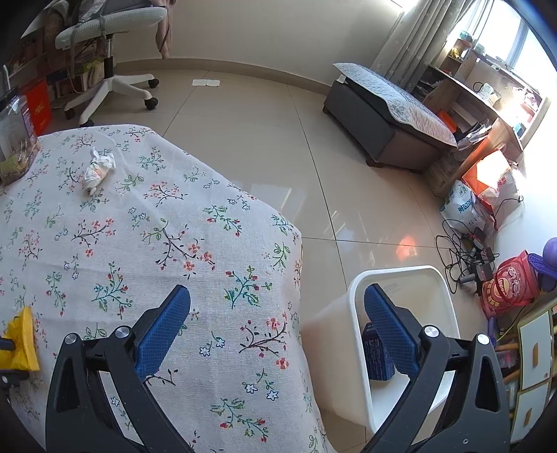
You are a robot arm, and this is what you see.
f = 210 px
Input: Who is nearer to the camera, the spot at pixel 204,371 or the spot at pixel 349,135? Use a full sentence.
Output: Weighing the spot at pixel 204,371 against the spot at pixel 349,135 for camera distance, the nearer is the spot at pixel 204,371.
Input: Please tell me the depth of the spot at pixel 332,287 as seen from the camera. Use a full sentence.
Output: The distance between the lens and the spot at pixel 332,287 is 0.525 meters.
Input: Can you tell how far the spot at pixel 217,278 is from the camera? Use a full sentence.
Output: In this image, the depth of the spot at pixel 217,278 is roughly 0.181 meters.
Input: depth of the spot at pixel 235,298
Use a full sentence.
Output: From the lens, the spot at pixel 235,298 is about 0.174 meters away.
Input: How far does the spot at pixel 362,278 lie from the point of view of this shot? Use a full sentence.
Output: The z-distance from the camera to the spot at pixel 362,278 is 0.233 meters.
